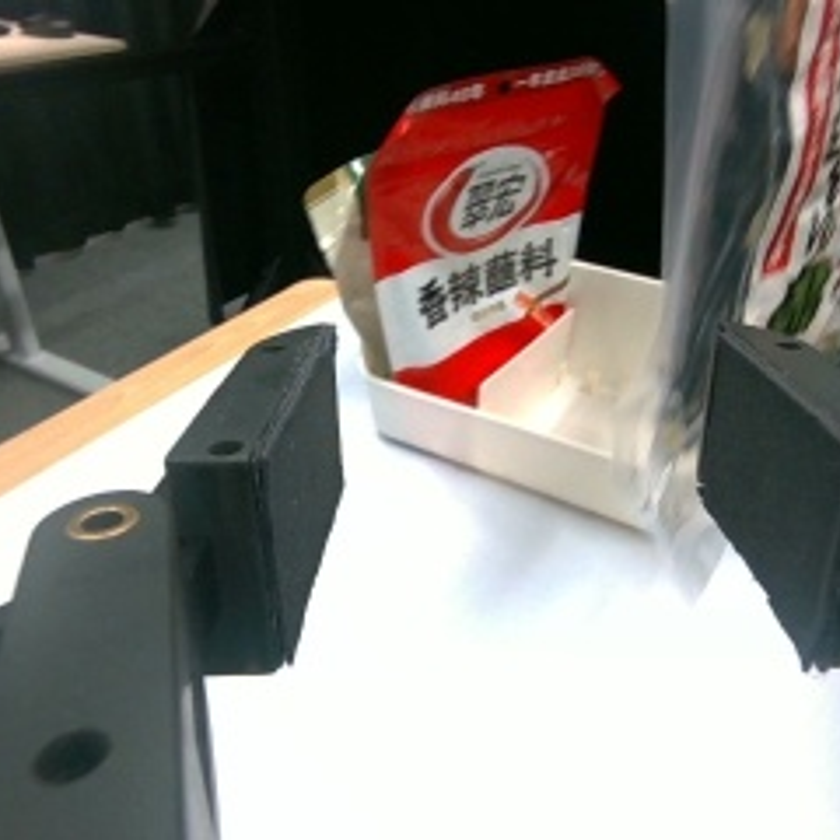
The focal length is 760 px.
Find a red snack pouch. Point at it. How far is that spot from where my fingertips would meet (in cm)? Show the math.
Where the fingertips would meet: pixel (509, 387), depth ≈ 10.8 cm
Red snack pouch: pixel (477, 176), depth ≈ 41.7 cm
Forward = object depth − fingertip depth = 41.7 − 10.8 = 30.9 cm
Right of the fingertips ≈ -0.4 cm
Down from the fingertips ≈ -12.9 cm
Total distance = √(forward² + right² + down²) = √(30.9² + (-0.4)² + (-12.9)²) = 33.5 cm
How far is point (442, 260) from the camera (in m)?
0.439
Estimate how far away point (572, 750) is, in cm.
31.5
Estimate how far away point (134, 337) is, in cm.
195.1
